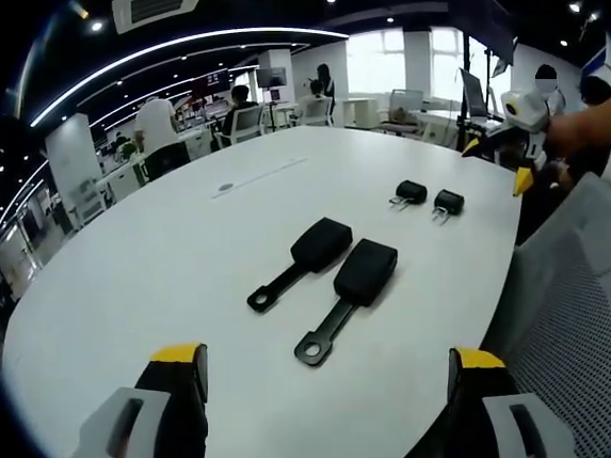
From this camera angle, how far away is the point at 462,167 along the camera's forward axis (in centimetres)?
52.4

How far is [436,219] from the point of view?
330 millimetres

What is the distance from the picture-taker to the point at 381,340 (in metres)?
0.190

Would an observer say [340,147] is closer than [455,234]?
No

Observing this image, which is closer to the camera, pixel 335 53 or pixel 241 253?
pixel 241 253

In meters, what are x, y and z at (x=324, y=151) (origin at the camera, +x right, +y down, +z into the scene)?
(0.059, -0.252, 0.701)

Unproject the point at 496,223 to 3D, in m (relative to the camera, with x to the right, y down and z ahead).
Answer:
(0.339, -0.014, 0.299)

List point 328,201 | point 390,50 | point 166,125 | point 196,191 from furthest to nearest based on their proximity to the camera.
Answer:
point 390,50
point 166,125
point 196,191
point 328,201

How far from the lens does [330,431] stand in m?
0.126

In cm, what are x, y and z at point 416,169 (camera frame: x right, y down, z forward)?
(27.9, -15.6, 51.4)

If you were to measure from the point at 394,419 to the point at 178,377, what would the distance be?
0.543 ft

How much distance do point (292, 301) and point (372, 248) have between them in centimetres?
11.0

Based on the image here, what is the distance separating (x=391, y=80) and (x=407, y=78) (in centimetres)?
36.0

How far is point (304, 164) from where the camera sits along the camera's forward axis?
1.967 ft

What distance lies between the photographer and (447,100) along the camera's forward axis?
9.983 ft

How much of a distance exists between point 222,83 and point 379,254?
6.029 metres

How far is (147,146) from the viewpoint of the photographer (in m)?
1.693

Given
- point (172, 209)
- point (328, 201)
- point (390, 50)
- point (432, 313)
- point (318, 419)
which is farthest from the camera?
point (390, 50)

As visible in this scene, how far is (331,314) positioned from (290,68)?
20.904ft

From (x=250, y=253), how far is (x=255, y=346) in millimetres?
147

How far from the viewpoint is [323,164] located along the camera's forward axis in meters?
0.584

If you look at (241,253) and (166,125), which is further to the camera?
(166,125)

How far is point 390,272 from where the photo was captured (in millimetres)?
240
